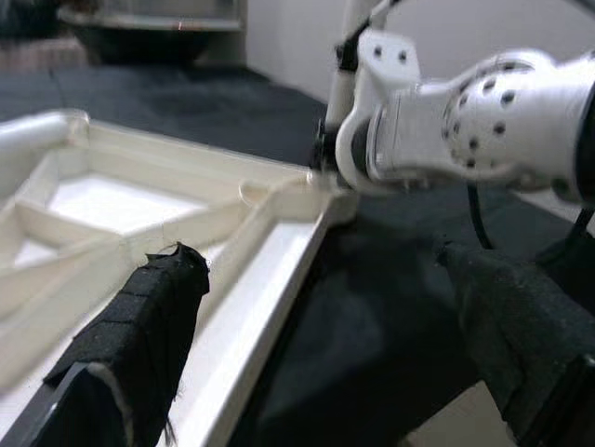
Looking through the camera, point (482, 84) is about 18.5 centimeters away.
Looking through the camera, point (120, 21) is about 84.4 centimeters away.
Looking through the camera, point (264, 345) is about 21.8 centimeters away.
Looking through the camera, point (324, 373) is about 22.1 centimeters away.
